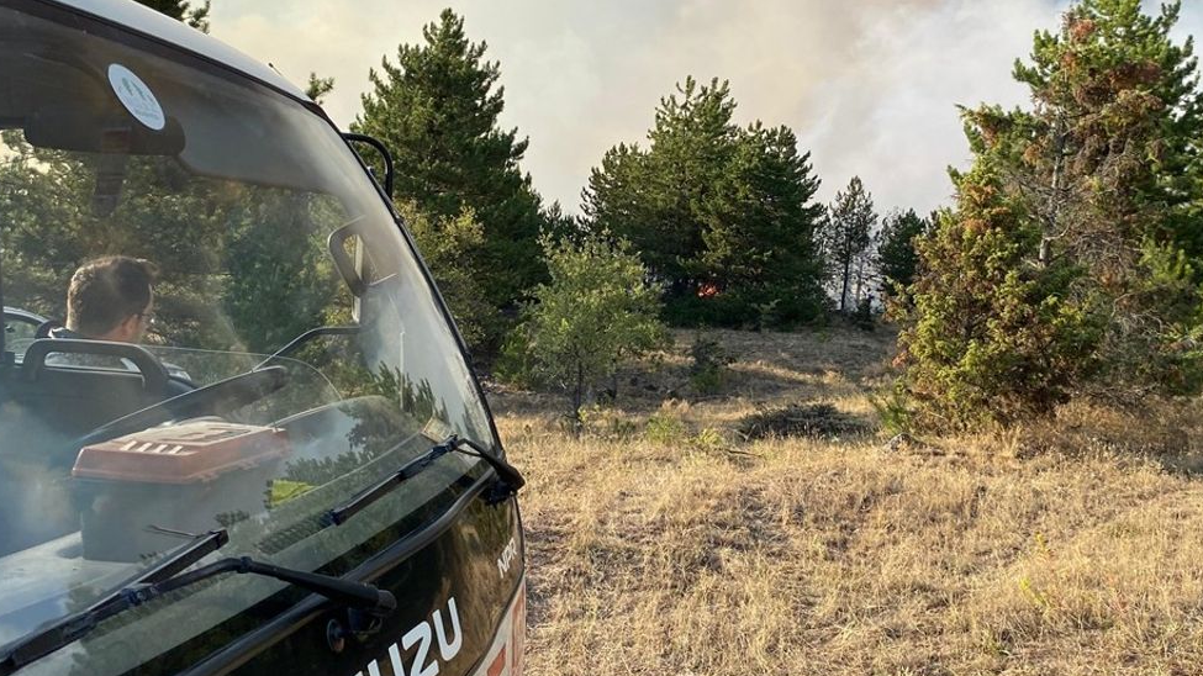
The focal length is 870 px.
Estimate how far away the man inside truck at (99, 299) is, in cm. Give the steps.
Edge pixels: (52, 336), (154, 266)
Actual size ≈ 21.4 cm
Apparent size = √((154 − 52)² + (336 − 266)²) = 124 px
Depth = focal length × actual size ÷ apparent size = 870 × 21.4 ÷ 124 = 150.1 cm
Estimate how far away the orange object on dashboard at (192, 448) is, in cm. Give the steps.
Edge pixels: (72, 469), (288, 437)
Actual size ≈ 29.7 cm
Apparent size = √((288 − 72)² + (469 − 437)²) = 218 px
Depth = focal length × actual size ÷ apparent size = 870 × 29.7 ÷ 218 = 118.5 cm
